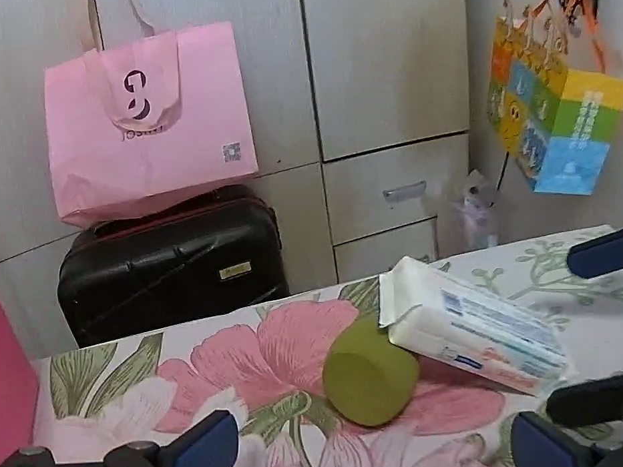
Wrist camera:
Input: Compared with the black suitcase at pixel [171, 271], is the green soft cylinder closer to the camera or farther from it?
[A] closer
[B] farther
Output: A
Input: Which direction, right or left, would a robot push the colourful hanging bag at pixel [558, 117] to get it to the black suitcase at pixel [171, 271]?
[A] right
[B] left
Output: B
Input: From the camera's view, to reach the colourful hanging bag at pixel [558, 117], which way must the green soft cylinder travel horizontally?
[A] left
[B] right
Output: B
